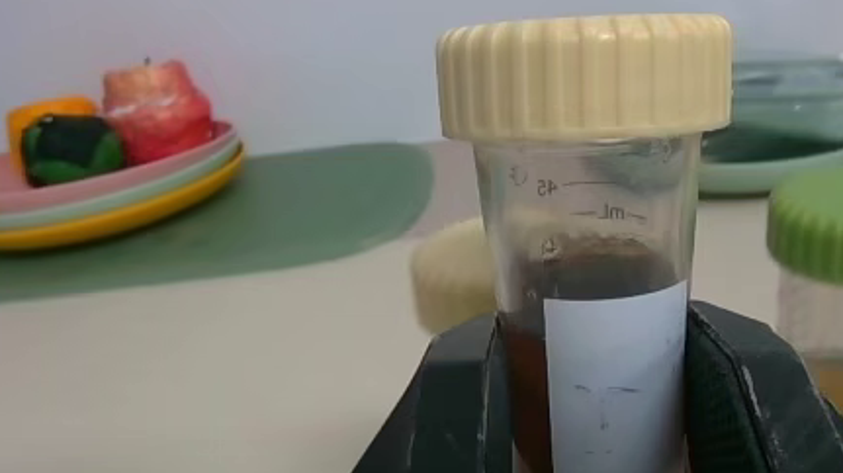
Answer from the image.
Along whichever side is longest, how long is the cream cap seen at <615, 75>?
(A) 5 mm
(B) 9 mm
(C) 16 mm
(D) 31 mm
(D)
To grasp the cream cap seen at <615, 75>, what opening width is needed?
12 mm.
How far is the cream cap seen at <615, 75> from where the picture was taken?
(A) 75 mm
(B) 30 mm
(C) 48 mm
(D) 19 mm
(A)
